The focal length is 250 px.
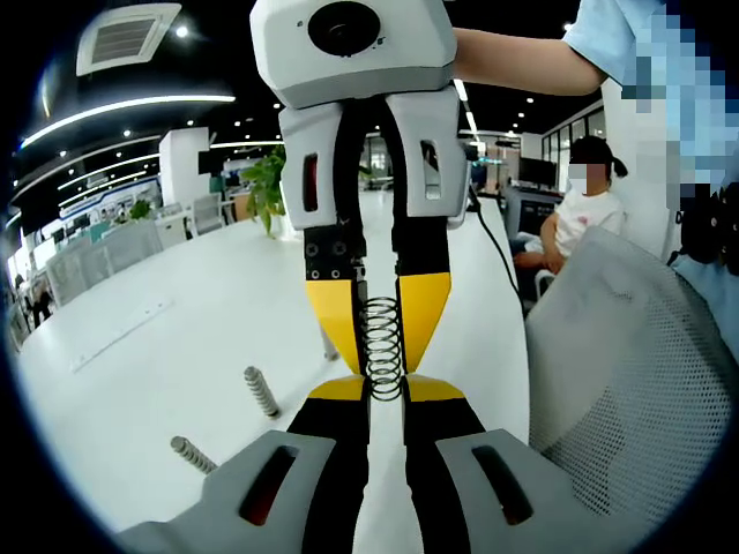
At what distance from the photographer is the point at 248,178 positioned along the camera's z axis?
0.649m

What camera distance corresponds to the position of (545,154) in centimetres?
448.2

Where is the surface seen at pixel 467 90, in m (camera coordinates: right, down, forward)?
(1.776, -3.614, 3.722)

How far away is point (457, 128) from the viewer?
0.281 ft

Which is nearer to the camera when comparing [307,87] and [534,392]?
[307,87]

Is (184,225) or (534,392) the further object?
(184,225)

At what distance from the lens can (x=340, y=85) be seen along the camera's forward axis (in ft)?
0.252

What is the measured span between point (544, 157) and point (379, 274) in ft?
21.057

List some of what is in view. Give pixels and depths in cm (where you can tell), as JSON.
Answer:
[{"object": "mesh chair", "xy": [624, 347]}, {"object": "spring", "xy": [381, 329], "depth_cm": 10.4}]

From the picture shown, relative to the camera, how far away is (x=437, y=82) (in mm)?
77

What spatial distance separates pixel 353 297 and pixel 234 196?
4569 millimetres

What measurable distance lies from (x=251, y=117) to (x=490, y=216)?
569.7 cm

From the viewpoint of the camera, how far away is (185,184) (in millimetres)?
3499

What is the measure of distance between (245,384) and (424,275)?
8.89 inches

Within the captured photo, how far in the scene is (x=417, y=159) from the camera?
0.089m

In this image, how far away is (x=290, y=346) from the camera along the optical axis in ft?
0.878

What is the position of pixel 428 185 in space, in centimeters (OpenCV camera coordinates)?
(2.0, -3.3, 9.1)

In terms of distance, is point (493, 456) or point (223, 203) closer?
point (493, 456)
